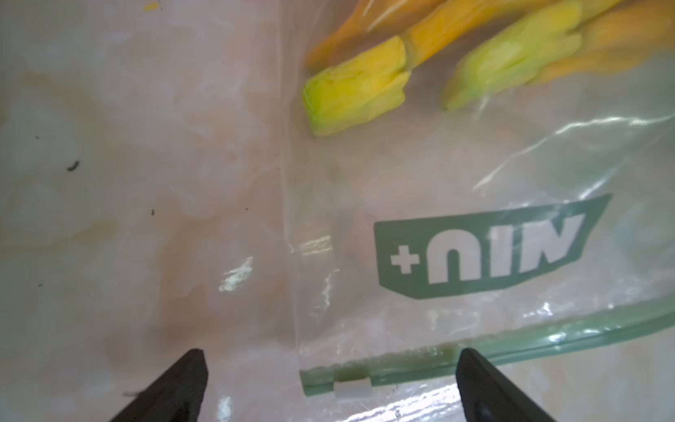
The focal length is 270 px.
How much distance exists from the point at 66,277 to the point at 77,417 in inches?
1.98

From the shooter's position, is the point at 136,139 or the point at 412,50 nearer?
the point at 412,50

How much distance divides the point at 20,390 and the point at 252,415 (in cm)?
8.6

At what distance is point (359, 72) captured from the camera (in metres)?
0.090

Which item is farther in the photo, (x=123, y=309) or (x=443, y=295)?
(x=443, y=295)

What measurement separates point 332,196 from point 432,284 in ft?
0.211

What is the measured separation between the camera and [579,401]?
151mm

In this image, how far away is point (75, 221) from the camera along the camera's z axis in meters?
0.108

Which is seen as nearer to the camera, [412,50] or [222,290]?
[412,50]

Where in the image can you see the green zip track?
(405,367)

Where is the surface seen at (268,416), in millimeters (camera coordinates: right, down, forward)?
(-30, 83, 120)

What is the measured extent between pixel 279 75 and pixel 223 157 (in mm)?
43

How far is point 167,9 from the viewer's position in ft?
0.381

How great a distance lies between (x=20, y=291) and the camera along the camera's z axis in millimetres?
104

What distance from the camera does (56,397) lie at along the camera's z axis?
4.14 inches

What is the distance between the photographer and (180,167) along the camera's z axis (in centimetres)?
11.6

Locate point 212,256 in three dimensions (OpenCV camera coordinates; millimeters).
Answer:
(-53, 18, 117)

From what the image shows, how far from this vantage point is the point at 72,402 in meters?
0.106
